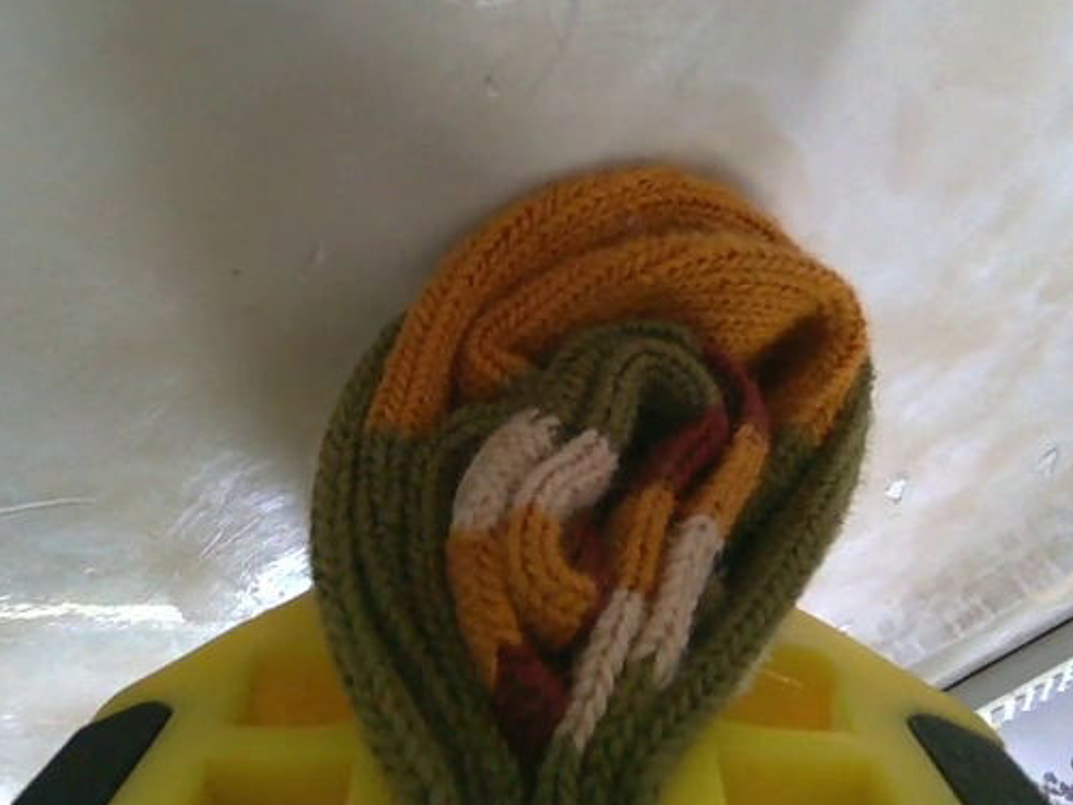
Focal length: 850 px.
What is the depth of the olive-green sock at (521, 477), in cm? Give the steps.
True span ≈ 4.1 cm
Opposite edges: (354, 375), (775, 632)
Span in pixels = √((775 − 354)² + (632 − 375)²) = 493 px
Depth = focal length × true span / span in pixels = 850 × 4.1 / 493 = 7.1 cm
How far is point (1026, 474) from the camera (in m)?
0.19
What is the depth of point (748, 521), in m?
0.07
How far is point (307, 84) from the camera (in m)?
0.06
